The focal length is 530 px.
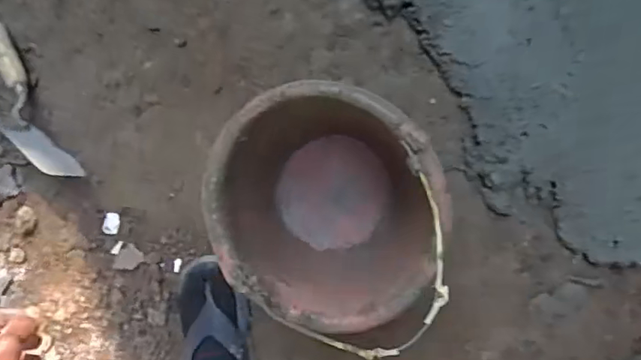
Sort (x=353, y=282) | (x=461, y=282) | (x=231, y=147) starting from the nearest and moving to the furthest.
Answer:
1. (x=231, y=147)
2. (x=353, y=282)
3. (x=461, y=282)

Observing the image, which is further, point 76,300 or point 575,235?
point 76,300

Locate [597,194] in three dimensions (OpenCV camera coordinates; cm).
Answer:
(40.7, 2.2, 76.2)

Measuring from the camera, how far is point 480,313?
0.801 meters

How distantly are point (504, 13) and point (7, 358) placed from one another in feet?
2.382

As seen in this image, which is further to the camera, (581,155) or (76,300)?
(76,300)

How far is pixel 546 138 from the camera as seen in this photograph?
753 mm

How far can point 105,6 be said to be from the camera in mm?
848

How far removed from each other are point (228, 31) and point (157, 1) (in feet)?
0.412

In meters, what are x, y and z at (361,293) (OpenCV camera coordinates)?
(0.056, 0.154, 0.707)

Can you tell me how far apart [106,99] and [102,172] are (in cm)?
11.8

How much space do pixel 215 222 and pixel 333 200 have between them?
221 mm

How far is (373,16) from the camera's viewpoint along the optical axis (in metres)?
0.785

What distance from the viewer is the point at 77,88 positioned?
86.9 cm

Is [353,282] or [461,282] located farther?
[461,282]

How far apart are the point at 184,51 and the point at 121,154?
0.636 ft

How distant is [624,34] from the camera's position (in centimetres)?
72.9

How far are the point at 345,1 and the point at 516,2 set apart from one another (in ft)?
0.811

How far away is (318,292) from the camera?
67.7 cm

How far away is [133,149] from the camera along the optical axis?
855mm

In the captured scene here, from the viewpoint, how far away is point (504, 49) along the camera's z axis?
757 mm

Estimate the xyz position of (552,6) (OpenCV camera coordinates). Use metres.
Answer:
(0.324, -0.243, 0.732)

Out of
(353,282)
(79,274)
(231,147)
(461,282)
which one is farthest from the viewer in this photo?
(79,274)
